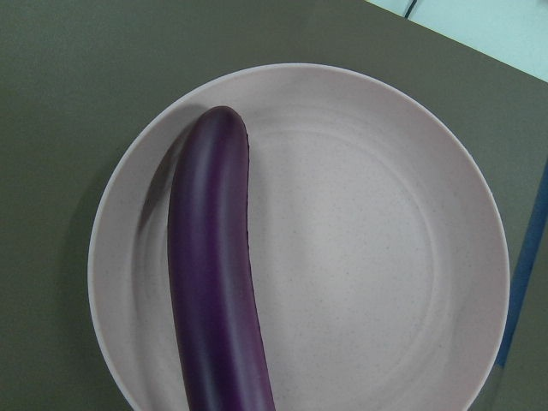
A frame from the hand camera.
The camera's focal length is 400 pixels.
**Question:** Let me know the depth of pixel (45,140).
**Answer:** About 248 mm from the camera.

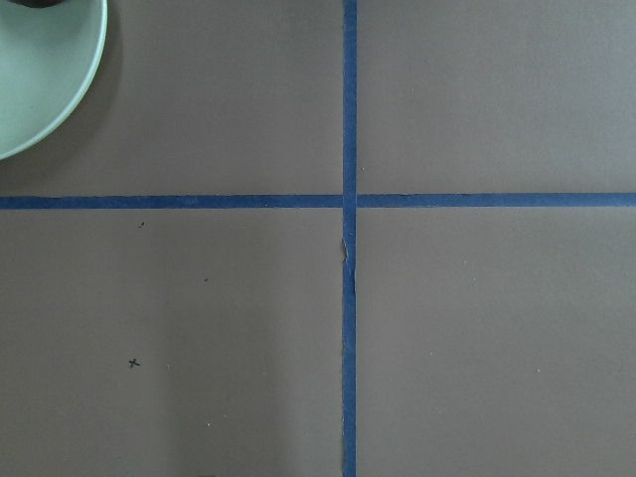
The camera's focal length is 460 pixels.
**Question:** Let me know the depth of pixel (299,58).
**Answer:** About 348 mm from the camera.

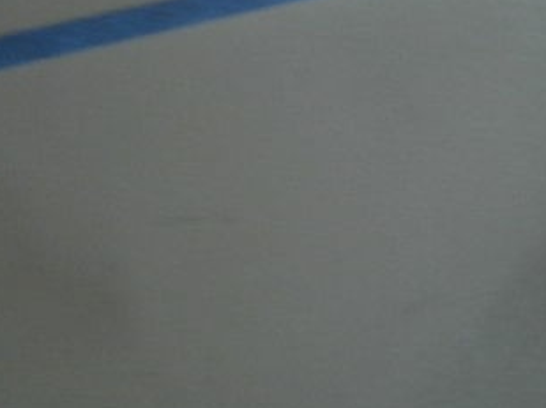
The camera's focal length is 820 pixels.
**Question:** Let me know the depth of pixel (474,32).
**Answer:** About 281 mm from the camera.

